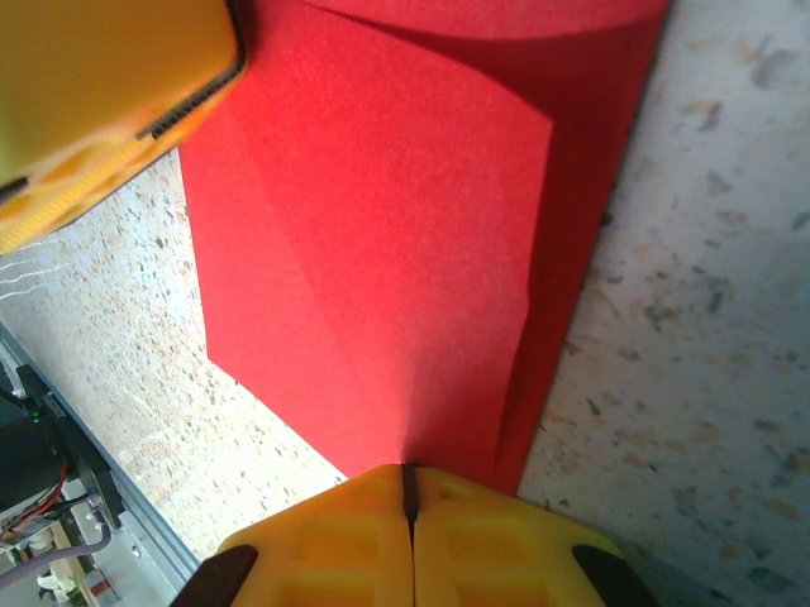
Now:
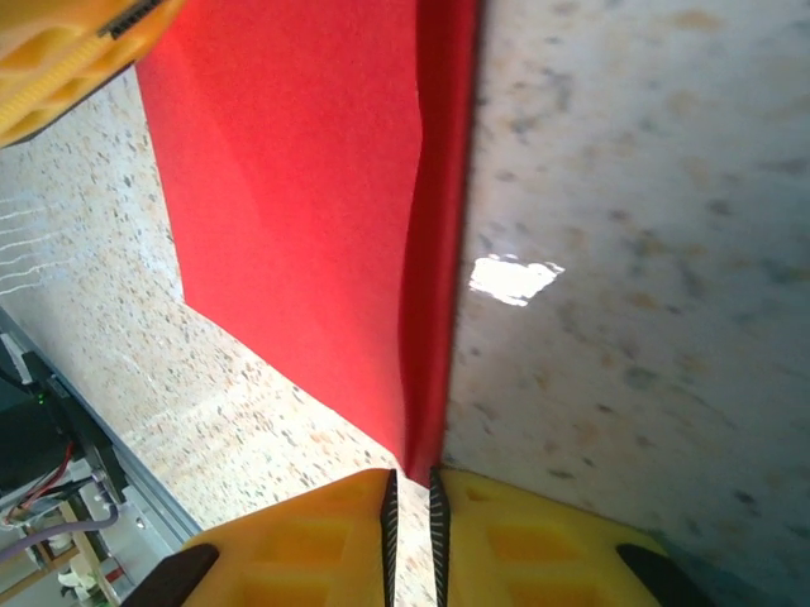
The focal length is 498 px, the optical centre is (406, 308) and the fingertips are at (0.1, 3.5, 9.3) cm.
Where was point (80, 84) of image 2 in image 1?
[120, 176]
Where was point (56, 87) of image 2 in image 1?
[96, 184]
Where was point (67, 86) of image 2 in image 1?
[108, 180]
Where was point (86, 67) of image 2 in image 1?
[127, 163]
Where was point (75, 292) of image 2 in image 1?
[84, 326]
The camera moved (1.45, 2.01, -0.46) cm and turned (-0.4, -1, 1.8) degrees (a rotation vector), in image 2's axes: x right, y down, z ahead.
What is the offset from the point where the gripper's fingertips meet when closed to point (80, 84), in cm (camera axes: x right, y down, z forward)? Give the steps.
Same point in image 1: (120, 176)
Lens distortion: small
Corrected for the turn = (120, 176) rotated by (0.4, 1, -1.8) degrees = (127, 182)
Parallax in y = 182 - 84 = 98 px
Pixels from centre = 182 - 308 = -126 px
Depth = (focal length · move down - pixels from centre · move ahead) / parallax = (498 · 2.01 - (-126) · (-0.46)) / 98 = (1000.98 - 57.96) / 98 = 943.02 / 98 = 9.6 cm
Right of the camera = (x - centre x) · depth / focal length = (80 - 406) · 9.6 / 498 = -6.3 cm
Down from the camera = (y - centre y) · depth / focal length = (84 - 308) · 9.6 / 498 = -4.3 cm
From the fingertips = (right, down, depth) - fingertips = (-6.3, -4.3, 9.6) - (0.1, 3.5, 9.3) = (-6.4, -7.8, 0.3) cm
Would closing now pinch that exact spot? no
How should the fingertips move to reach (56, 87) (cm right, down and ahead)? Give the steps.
Same point in image 1: (96, 184)
Lens distortion: small
Corrected for the turn = (96, 184) rotated by (0.4, 1, -1.8) degrees = (104, 191)
Parallax in y = 191 - 87 = 104 px
Pixels from centre = 191 - 308 = -117 px
Depth = (focal length · move down - pixels from centre · move ahead) / parallax = (498 · 2.01 - (-117) · (-0.46)) / 104 = (1000.98 - 53.82) / 104 = 947.16 / 104 = 9.1 cm
Right of the camera = (x - centre x) · depth / focal length = (56 - 406) · 9.1 / 498 = -6.4 cm
Down from the camera = (y - centre y) · depth / focal length = (87 - 308) · 9.1 / 498 = -4.0 cm
From the fingertips = (right, down, depth) - fingertips = (-6.4, -4.0, 9.1) - (0.1, 3.5, 9.3) = (-6.5, -7.5, -0.2) cm
Would closing now pinch that exact spot? no
